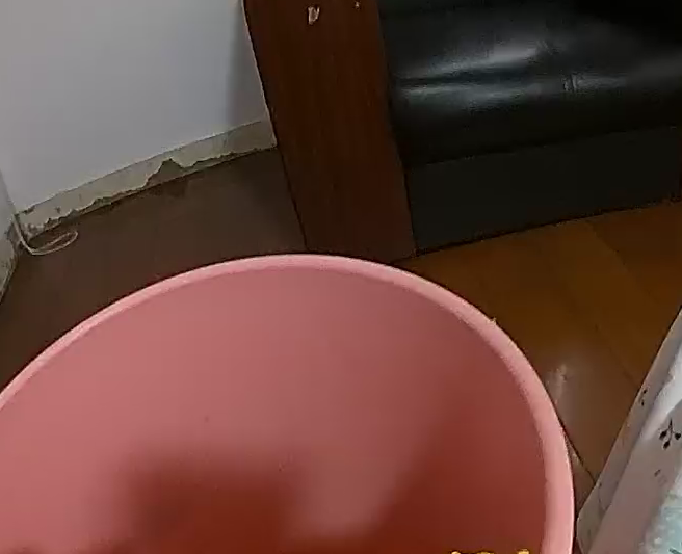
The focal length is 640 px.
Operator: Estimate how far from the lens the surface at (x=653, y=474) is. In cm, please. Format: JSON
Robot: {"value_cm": 18.8}
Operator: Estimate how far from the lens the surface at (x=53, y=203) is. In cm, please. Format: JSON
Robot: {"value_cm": 174.4}
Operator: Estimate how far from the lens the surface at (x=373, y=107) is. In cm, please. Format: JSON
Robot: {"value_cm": 97.4}
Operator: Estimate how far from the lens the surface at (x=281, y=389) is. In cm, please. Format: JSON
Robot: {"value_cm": 28.2}
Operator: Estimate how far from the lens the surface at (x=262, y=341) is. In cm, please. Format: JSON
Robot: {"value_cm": 27.3}
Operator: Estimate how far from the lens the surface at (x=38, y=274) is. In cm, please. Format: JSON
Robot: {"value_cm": 154.1}
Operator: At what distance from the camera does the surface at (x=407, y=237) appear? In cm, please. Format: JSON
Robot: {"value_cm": 112.2}
